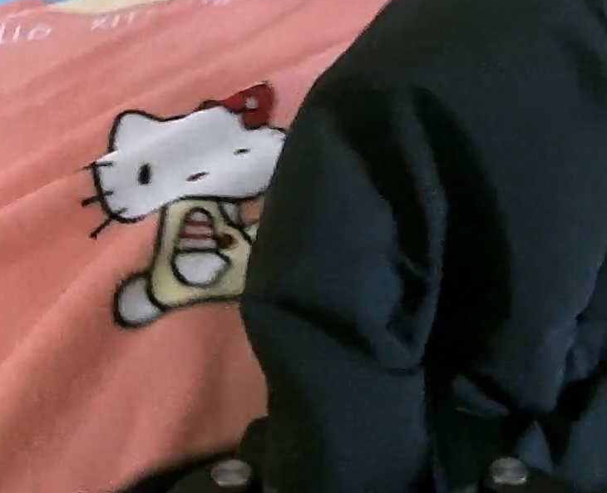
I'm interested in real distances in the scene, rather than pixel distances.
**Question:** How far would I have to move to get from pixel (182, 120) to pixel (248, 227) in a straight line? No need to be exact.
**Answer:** 10 cm

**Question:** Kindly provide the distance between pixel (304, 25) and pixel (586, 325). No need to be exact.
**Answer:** 44 cm

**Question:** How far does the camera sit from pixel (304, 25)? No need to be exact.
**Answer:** 49 cm

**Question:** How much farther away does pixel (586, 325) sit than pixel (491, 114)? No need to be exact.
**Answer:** 5 cm

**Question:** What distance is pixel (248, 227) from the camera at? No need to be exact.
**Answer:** 30 cm

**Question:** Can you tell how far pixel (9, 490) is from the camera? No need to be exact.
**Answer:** 16 cm

